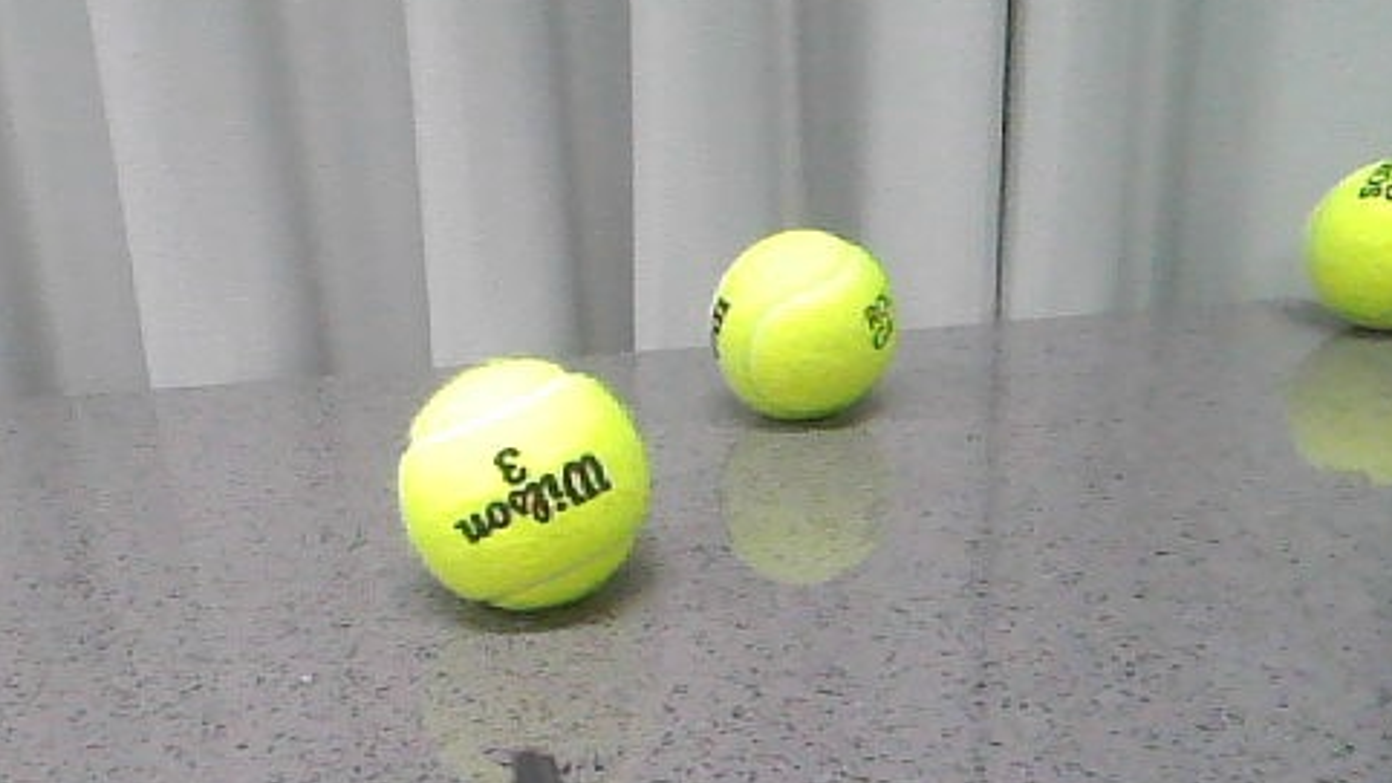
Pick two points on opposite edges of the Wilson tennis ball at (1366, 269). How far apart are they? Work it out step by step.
True size ~ 6.0 cm
Edges: (1366, 169), (1366, 325)
Size in pixels = 325 - 169 = 156 px
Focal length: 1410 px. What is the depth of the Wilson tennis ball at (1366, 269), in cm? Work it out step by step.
Depth = focal length * true size / size in pixels = 1410 * 6.0 / 156 = 54.2 cm
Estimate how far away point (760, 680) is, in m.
0.350
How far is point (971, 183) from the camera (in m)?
0.630
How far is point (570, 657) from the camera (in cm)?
37.3
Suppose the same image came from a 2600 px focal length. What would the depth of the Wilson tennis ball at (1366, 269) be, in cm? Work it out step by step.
Depth = focal length * true size / size in pixels = 2600 * 6.0 / 156 = 100.0 cm
